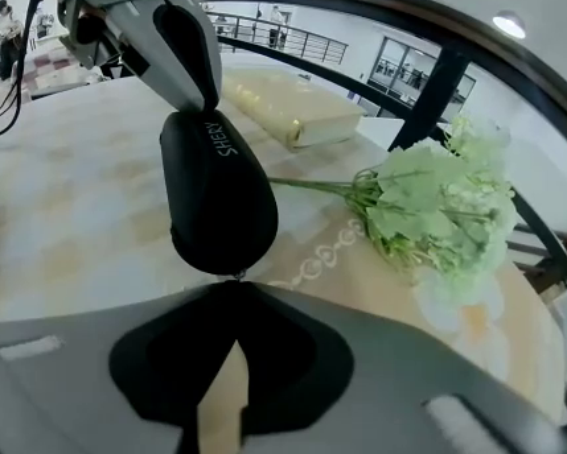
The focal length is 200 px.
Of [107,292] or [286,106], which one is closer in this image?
[107,292]

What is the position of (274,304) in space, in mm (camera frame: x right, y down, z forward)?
(-4, 38, 99)

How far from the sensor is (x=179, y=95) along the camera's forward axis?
0.11 m

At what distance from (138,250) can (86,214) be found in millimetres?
59

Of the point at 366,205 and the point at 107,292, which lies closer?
the point at 107,292

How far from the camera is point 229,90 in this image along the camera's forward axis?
0.26m

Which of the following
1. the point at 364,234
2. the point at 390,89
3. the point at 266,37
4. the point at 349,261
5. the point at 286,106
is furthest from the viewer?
the point at 390,89

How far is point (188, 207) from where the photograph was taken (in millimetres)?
111

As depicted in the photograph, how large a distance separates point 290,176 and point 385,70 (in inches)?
256.91

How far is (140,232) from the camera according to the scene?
123 mm

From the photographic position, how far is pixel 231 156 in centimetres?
12.3

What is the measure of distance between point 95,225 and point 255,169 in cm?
13.0

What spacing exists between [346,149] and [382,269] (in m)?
0.18

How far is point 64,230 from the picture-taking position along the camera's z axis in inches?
3.86

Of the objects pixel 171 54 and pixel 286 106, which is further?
pixel 286 106

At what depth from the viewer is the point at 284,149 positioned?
0.24 m

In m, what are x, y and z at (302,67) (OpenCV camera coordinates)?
(0.073, -0.449, 0.469)

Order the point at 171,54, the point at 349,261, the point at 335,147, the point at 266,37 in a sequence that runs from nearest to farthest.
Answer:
the point at 171,54 < the point at 349,261 < the point at 335,147 < the point at 266,37

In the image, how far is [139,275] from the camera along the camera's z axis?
0.357 ft

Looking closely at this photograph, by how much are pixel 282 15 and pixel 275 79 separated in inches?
252.99

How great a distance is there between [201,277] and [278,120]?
192 millimetres

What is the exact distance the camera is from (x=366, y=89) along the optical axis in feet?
1.31

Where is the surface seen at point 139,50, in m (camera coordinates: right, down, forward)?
(-0.089, -0.112, 0.075)
